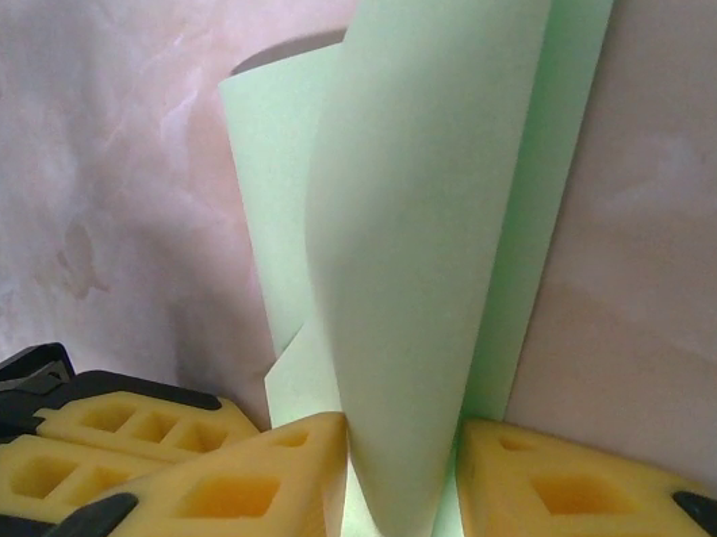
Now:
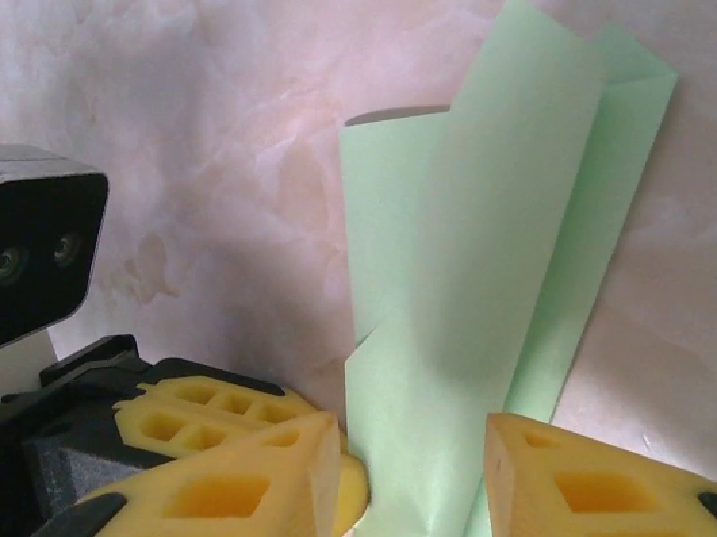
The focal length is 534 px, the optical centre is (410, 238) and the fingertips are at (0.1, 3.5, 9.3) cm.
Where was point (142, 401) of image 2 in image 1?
[24, 442]
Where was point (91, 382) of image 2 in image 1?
out of view
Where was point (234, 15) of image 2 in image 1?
out of view
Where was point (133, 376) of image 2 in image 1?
[35, 400]
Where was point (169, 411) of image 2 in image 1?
[56, 453]
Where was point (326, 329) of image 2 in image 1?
[260, 328]
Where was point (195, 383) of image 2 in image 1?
[111, 402]
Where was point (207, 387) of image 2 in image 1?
[125, 406]
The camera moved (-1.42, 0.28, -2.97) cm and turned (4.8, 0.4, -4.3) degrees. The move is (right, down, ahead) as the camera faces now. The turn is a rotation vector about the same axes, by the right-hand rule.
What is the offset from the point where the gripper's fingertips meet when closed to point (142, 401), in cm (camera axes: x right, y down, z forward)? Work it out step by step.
In image 1: (24, 442)
Lens distortion: small
Corrected for the turn = (24, 442) rotated by (-4.8, -0.4, 4.3) degrees = (-12, 465)
Disparity in x = -12 − 142 = -154 px
Pixels from centre = -12 − 410 = -422 px
Depth = (focal length × move right − pixels from centre × move ahead) ÷ disparity = (534 × (-1.42) − (-422) × (-2.97)) ÷ (-154) = (-758.28 − 1253.34) ÷ (-154) = -2011.62 ÷ (-154) = 13.1 cm
Right of the camera = (x − centre x) × depth ÷ focal length = (142 − 410) × 13.1 ÷ 534 = -6.6 cm
Down from the camera = (y − centre y) × depth ÷ focal length = (401 − 238) × 13.1 ÷ 534 = 4.0 cm
From the fingertips = (right, down, depth) − fingertips = (-6.6, 4.0, 13.1) − (0.1, 3.5, 9.3) = (-6.7, 0.5, 3.8) cm
Would closing now pinch that exact spot? no
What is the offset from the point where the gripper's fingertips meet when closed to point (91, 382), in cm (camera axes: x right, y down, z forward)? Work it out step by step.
In image 1: out of view, so can't triangulate
Estimated depth ≈ 14.2 cm
Right of the camera = (x − centre x) × depth ÷ focal length = (91 − 410) × 14.2 ÷ 534 = -8.5 cm
Down from the camera = (y − centre y) × depth ÷ focal length = (382 − 238) × 14.2 ÷ 534 = 3.8 cm
From the fingertips = (right, down, depth) − fingertips = (-8.5, 3.8, 14.2) − (0.1, 3.5, 9.3) = (-8.6, 0.3, 4.9) cm
Would closing now pinch that exact spot? no
